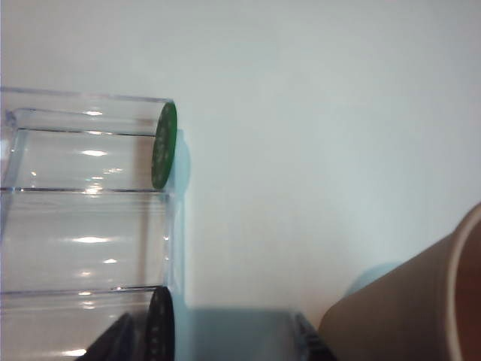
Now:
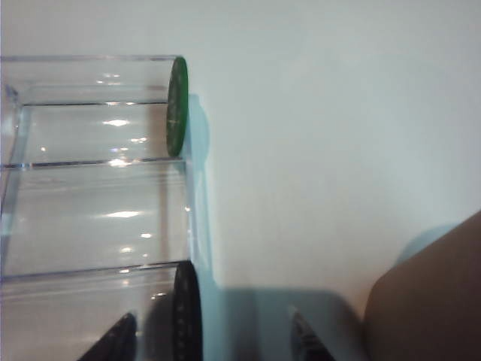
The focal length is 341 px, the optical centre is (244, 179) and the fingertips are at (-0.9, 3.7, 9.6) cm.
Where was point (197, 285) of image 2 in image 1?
[172, 308]
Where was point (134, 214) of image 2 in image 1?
[116, 239]
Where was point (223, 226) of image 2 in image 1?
[197, 254]
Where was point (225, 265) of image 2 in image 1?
[196, 289]
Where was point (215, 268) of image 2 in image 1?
[187, 291]
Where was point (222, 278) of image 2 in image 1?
[193, 301]
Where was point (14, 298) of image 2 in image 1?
[2, 312]
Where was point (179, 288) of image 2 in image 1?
[155, 311]
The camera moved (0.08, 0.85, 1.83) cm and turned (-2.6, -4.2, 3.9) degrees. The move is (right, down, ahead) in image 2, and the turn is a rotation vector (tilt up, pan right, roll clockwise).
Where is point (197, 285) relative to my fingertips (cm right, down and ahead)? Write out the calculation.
Match in image 1: (172, 308)
Lens distortion: small
Without the rotation = (172, 308) rotated by (2.6, 4.2, -3.9) degrees = (207, 293)
Disparity in x = 207 − 197 = 10 px
Pixels from centre = 207 − 244 = -37 px
Depth = (focal length × move right − pixels from centre × move ahead) ÷ disparity = (341 × 0.08 − (-37) × 1.83) ÷ 10 = (27.28 − (-67.71)) ÷ 10 = 94.99 ÷ 10 = 9.5 cm
Right of the camera = (x − centre x) × depth ÷ focal length = (197 − 244) × 9.5 ÷ 341 = -1.3 cm
Down from the camera = (y − centre y) × depth ÷ focal length = (285 − 179) × 9.5 ÷ 341 = 3.0 cm
Offset = (right, down, depth) − fingertips = (-1.3, 3.0, 9.5) − (-0.9, 3.7, 9.6) = (-0.4, -0.7, -0.1) cm
Would closing now pinch that exact spot? yes
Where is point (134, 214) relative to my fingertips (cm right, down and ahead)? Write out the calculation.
Match in image 1: (116, 239)
Lens distortion: small
Without the rotation = (116, 239) rotated by (2.6, 4.2, -3.9) degrees = (148, 229)
Disparity in y = 229 − 214 = 15 px
Pixels from centre = 229 − 179 = 50 px
Depth = (focal length × move down − pixels from centre × move ahead) ÷ disparity = (341 × 0.85 − 50 × 1.83) ÷ 15 = (289.85 − 91.5) ÷ 15 = 198.35 ÷ 15 = 13.2 cm
Right of the camera = (x − centre x) × depth ÷ focal length = (134 − 244) × 13.2 ÷ 341 = -4.3 cm
Down from the camera = (y − centre y) × depth ÷ focal length = (214 − 179) × 13.2 ÷ 341 = 1.4 cm
Offset = (right, down, depth) − fingertips = (-4.3, 1.4, 13.2) − (-0.9, 3.7, 9.6) = (-3.4, -2.3, 3.6) cm
Would closing now pinch that exact spot? no
